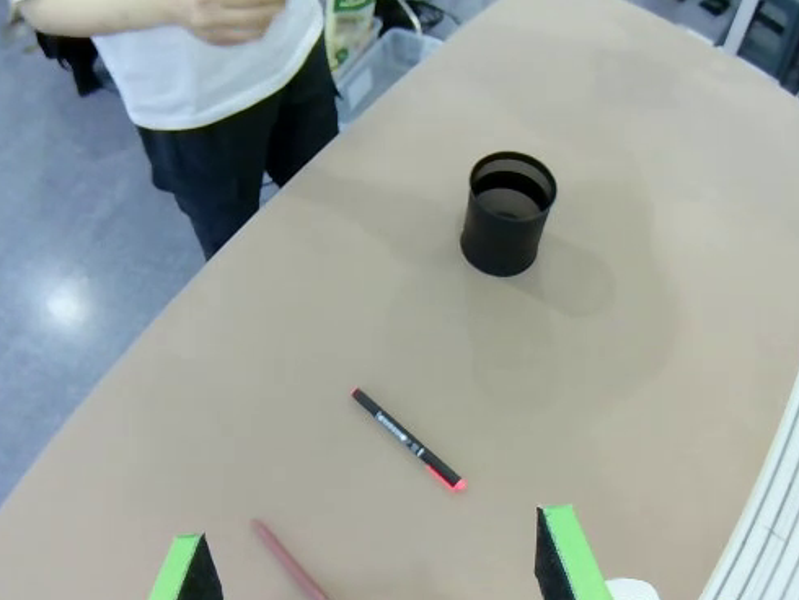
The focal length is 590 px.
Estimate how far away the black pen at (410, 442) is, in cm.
54.2
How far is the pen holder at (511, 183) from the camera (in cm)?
55.1
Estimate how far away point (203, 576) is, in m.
0.14
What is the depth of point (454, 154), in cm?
66.0
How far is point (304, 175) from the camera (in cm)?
66.0
